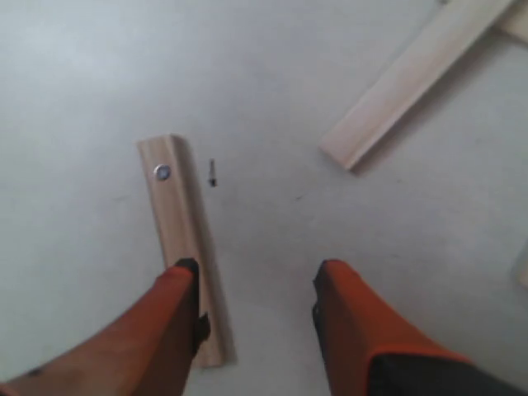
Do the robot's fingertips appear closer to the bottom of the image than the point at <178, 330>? No.
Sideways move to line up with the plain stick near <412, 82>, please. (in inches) Right by 2.5 inches.
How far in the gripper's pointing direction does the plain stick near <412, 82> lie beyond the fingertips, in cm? 7.1 centimetres.
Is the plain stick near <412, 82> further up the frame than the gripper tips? Yes.
